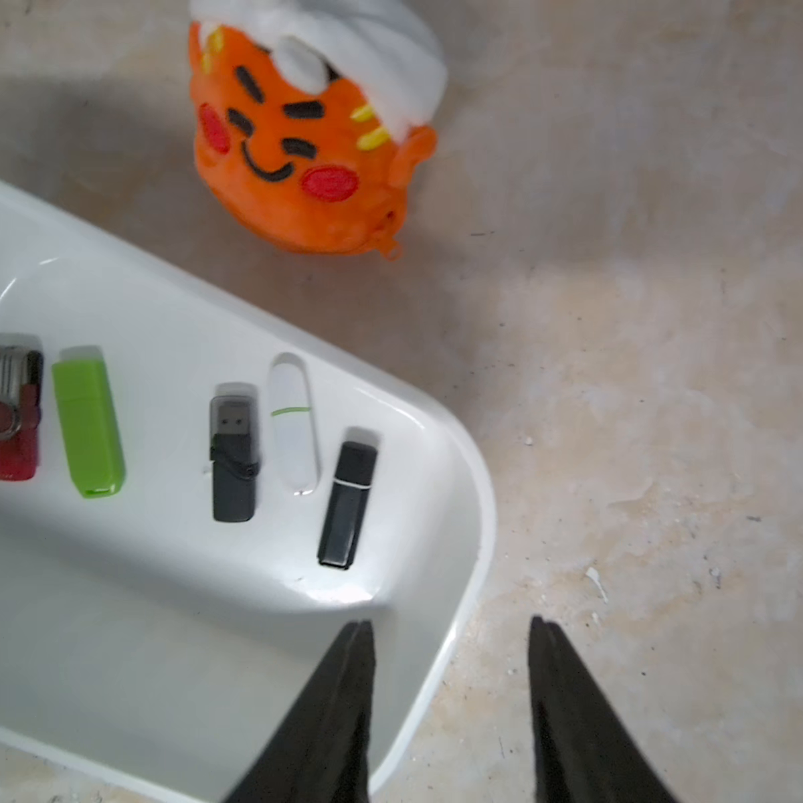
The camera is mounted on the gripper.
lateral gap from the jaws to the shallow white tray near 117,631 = left by 14 centimeters
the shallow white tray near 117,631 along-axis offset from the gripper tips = 7 centimeters
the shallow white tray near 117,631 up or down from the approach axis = down
